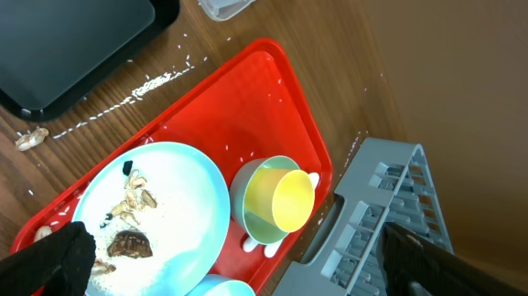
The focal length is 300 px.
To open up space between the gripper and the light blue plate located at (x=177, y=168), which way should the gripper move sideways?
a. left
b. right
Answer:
b.
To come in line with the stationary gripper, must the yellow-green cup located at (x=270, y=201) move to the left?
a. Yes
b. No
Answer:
a.
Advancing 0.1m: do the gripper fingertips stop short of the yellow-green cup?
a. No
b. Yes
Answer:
b.
